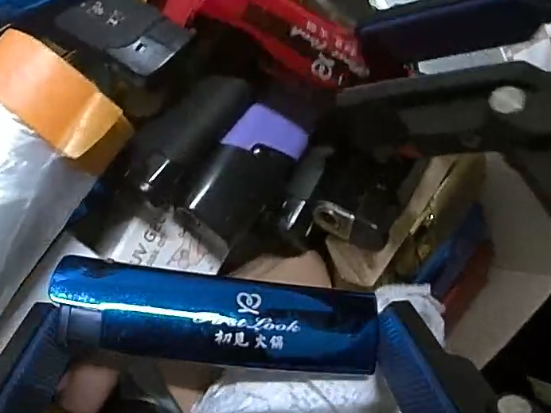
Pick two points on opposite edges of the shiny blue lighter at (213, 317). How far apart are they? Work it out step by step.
Real size ≈ 2.1 cm
Endpoints: (208, 363), (219, 278)
Size in pixels = √((219 - 208)² + (363 - 278)²) = 86 px
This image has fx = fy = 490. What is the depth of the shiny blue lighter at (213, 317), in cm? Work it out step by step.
Distance from the camera = focal length × real size / size in pixels = 490 × 2.1 / 86 = 12.0 cm
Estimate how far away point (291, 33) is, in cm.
12.6
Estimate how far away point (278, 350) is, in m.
0.11
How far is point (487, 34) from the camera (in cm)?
11.3
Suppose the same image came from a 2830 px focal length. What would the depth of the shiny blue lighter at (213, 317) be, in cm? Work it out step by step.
Distance from the camera = focal length × real size / size in pixels = 2830 × 2.1 / 86 = 69.1 cm
